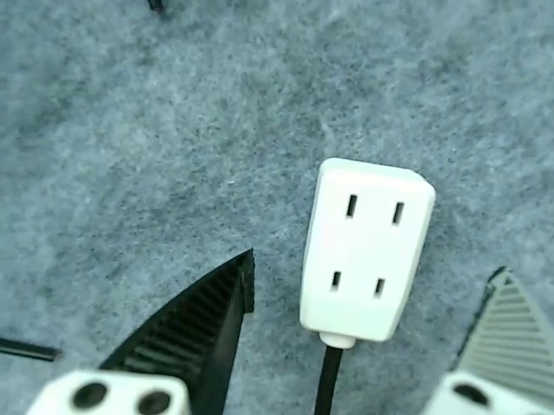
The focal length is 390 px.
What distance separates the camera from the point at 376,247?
0.105 meters

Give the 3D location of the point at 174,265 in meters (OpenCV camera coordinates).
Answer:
(-0.034, 0.019, 0.128)

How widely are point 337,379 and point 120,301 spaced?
8.0 cm

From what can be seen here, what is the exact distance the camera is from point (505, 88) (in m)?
0.109

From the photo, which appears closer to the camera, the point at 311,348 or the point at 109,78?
the point at 109,78

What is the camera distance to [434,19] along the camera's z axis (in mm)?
104

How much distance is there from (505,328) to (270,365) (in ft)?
0.255

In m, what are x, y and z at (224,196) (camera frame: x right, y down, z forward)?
(-0.016, -0.003, 0.120)

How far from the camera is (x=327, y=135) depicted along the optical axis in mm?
114

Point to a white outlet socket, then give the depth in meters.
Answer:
[368,245], 0.105 meters

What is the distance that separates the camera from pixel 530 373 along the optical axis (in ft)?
0.252

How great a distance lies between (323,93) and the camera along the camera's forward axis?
4.36 inches

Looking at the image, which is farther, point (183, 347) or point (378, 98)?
point (378, 98)

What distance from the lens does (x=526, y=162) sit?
0.374ft

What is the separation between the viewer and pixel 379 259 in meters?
0.106

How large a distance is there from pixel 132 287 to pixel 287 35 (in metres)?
0.093

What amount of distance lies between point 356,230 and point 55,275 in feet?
0.325
